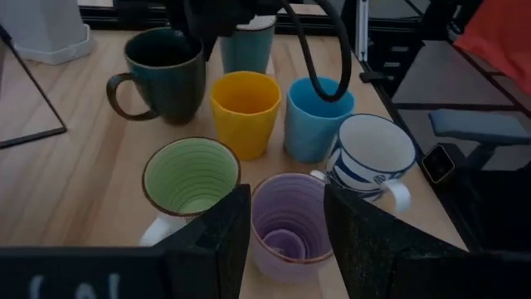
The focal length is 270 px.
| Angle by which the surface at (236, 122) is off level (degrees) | 84 deg |
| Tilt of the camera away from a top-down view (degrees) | 41 deg |
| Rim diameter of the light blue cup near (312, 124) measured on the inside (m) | 0.082m |
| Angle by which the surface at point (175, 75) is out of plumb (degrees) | 3 deg |
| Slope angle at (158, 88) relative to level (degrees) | 86 deg |
